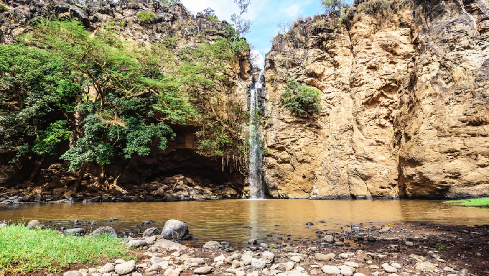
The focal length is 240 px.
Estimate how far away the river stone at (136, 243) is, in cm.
453.1
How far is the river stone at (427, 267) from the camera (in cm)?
333.0
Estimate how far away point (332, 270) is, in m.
3.307
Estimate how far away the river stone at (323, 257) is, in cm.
387.1
